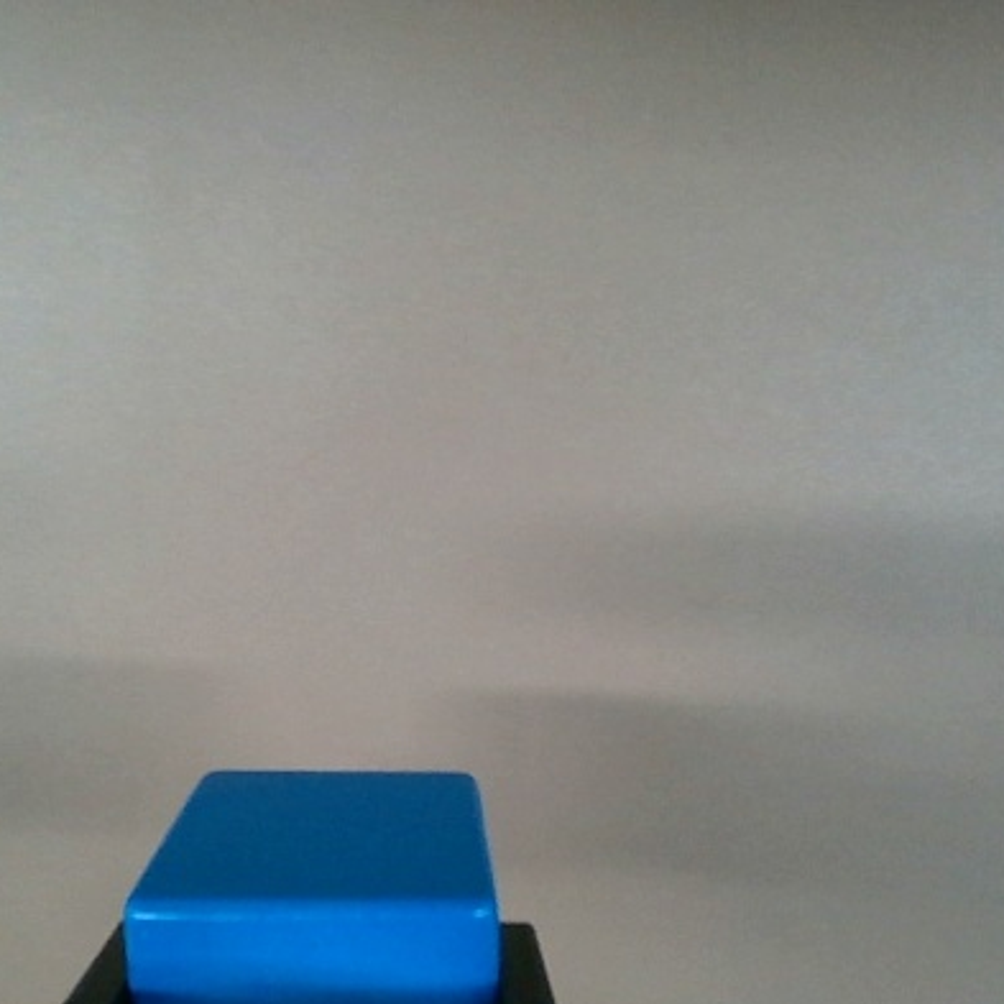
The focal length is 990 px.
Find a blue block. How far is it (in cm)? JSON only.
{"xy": [315, 913], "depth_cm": 12.8}
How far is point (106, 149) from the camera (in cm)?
28.4
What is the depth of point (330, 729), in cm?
31.8
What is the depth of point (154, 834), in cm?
32.8
